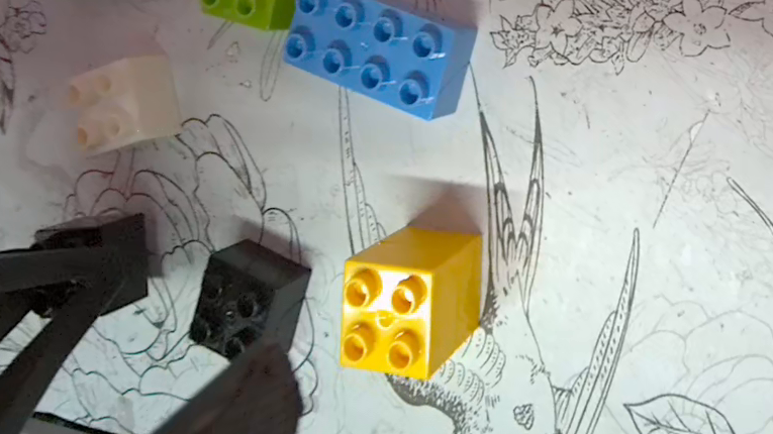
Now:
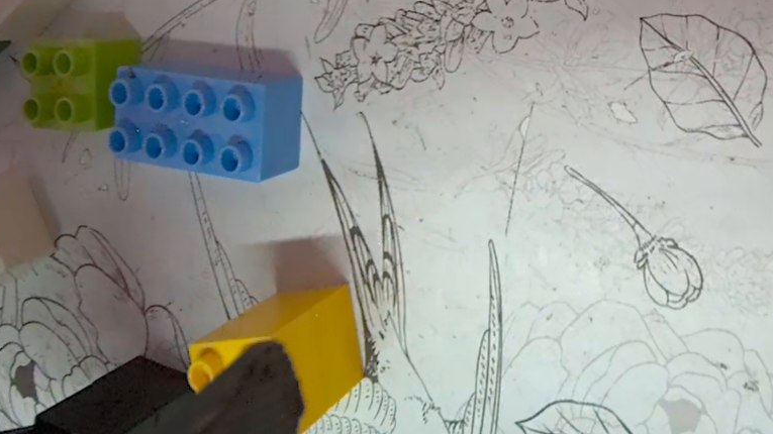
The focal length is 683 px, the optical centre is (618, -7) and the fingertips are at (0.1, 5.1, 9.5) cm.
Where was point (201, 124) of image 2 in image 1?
[384, 52]
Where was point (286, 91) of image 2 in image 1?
[466, 39]
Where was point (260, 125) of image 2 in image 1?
[442, 67]
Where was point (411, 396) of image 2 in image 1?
[523, 355]
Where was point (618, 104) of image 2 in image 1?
out of view
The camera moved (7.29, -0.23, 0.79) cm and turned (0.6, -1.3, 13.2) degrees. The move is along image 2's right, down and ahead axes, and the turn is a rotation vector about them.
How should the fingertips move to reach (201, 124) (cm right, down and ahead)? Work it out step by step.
Match in image 1: (384, 52)
Lens distortion: small
With the camera's turn undone = (384, 52) rotated by (-0.6, 1.3, -13.2) degrees = (421, 109)
Shift in x = 421 - 201 = 220 px
Pixels from centre = 421 - 618 = -197 px
Depth = (focal length * move right - pixels from centre * move ahead) / shift = (683 * 7.29 - (-197) * 0.79) / 220 = (4979.07 - (-155.63)) / 220 = 5134.7 / 220 = 23.3 cm
Right of the camera ≈ -14.2 cm
Down from the camera ≈ 4.2 cm
Offset = (right, down, depth) - fingertips = (-14.2, 4.2, 23.3) - (0.1, 5.1, 9.5) = (-14.3, -0.9, 13.8) cm
Between the fingers? no
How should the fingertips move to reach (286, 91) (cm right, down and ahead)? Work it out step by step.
Match in image 1: (466, 39)
Lens distortion: small
With the camera's turn undone = (466, 39) rotated by (-0.6, 1.3, -13.2) degrees = (497, 78)
Shift in x = 497 - 286 = 211 px
Pixels from centre = 497 - 618 = -121 px
Depth = (focal length * move right - pixels from centre * move ahead) / shift = (683 * 7.29 - (-121) * 0.79) / 211 = (4979.07 - (-95.59)) / 211 = 5074.66 / 211 = 24.1 cm
Right of the camera ≈ -11.7 cm
Down from the camera ≈ 3.2 cm
Offset = (right, down, depth) - fingertips = (-11.7, 3.2, 24.1) - (0.1, 5.1, 9.5) = (-11.8, -1.9, 14.6) cm
Between the fingers? no
